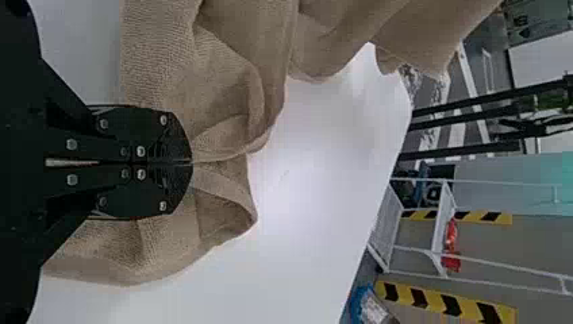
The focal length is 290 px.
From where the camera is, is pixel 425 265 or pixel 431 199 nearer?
pixel 425 265

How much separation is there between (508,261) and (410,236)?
2.024ft

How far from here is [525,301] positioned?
1.550 meters

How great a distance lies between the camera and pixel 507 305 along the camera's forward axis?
1585mm

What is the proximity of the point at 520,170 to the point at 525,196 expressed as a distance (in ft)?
0.859

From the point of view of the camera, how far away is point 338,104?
1.524 feet

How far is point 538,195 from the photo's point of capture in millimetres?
1800

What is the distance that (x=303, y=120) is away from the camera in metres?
0.395

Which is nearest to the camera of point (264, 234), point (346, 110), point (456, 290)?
point (264, 234)

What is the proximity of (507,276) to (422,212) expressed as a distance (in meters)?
0.693

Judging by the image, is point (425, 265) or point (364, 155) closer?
point (364, 155)

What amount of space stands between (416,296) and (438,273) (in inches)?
8.04

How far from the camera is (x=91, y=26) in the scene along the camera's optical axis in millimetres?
213

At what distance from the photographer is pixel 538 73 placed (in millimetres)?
6288

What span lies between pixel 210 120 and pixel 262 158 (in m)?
0.084

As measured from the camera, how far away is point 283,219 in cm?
34.7

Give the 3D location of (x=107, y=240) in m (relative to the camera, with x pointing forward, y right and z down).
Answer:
(0.202, -0.127, 0.056)

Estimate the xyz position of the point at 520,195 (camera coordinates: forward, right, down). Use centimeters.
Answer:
(186.0, 147.3, 22.0)

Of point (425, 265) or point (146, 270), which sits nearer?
point (146, 270)

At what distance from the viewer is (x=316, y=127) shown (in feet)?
1.363

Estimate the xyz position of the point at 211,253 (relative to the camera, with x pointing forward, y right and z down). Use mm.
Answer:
(273, -74, 86)

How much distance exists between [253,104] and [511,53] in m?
8.285

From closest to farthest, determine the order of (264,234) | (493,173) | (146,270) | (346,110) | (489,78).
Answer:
(146,270) < (264,234) < (346,110) < (493,173) < (489,78)
